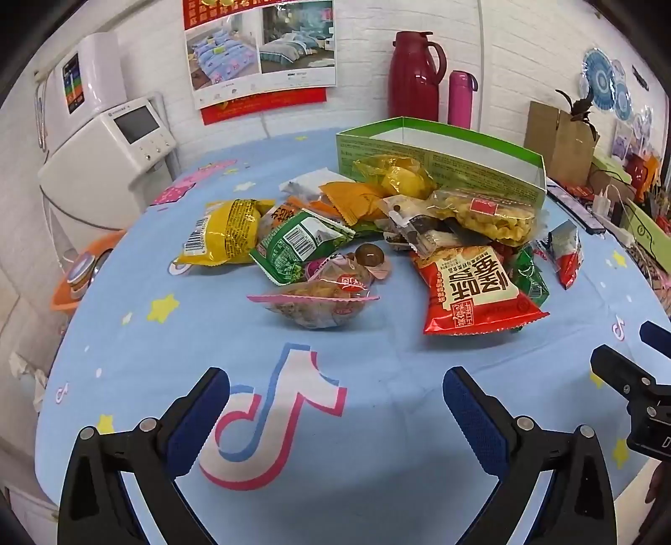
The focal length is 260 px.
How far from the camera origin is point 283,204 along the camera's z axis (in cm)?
23.3

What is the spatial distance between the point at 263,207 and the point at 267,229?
0.137ft

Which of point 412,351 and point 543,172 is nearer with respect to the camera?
point 412,351

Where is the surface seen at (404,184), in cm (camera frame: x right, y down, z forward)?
(6.2, -10.0, 21.3)

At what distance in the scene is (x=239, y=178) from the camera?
1.349ft

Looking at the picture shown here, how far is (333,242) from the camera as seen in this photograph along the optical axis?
186 mm

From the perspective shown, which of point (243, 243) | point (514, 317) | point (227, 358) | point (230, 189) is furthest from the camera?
point (230, 189)

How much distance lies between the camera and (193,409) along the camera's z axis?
0.073 meters

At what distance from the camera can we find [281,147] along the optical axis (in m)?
0.533

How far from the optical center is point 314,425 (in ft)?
0.443

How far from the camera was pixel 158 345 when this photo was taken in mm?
180

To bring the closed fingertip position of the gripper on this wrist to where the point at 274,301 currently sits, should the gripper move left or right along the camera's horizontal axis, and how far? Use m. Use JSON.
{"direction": "left", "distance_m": 0.038}

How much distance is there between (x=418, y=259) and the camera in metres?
0.197

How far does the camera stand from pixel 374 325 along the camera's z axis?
17.9 centimetres

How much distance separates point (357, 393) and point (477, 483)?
0.093 meters

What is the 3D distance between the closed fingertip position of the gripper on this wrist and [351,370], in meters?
0.032

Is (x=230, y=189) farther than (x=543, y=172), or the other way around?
(x=230, y=189)

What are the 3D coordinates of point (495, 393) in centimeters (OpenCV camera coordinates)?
(10.2, 6.3, 13.4)

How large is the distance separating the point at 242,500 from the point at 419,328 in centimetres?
16.0

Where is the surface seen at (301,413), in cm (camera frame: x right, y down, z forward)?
(-2.1, 7.0, 14.1)

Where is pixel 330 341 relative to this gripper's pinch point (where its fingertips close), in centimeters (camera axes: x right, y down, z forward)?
(-0.4, -0.3, 4.3)

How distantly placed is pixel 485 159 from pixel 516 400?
41.6 centimetres

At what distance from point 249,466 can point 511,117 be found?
1.035 m

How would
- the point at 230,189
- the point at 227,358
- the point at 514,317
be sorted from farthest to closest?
the point at 230,189, the point at 227,358, the point at 514,317

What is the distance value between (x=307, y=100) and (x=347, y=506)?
30.84 inches

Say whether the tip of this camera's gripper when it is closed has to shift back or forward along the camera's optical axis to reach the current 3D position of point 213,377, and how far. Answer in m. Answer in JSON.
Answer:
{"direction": "back", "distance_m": 0.039}
